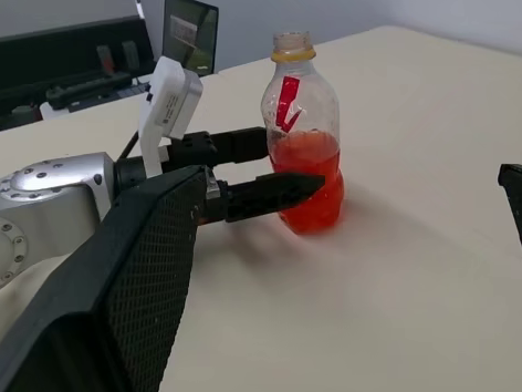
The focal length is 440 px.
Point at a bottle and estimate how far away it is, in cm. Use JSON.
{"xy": [300, 137], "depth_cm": 30.6}
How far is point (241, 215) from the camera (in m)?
0.303
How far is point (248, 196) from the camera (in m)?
0.298
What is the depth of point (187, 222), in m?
0.087
